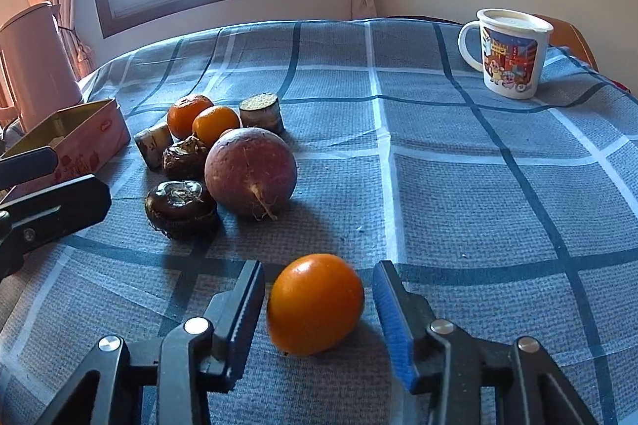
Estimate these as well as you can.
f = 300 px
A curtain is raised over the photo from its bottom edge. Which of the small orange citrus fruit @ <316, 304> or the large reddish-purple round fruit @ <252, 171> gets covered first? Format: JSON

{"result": "the small orange citrus fruit"}

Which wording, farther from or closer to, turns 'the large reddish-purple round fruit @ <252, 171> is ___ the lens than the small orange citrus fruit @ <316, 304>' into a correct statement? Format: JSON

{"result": "farther from"}

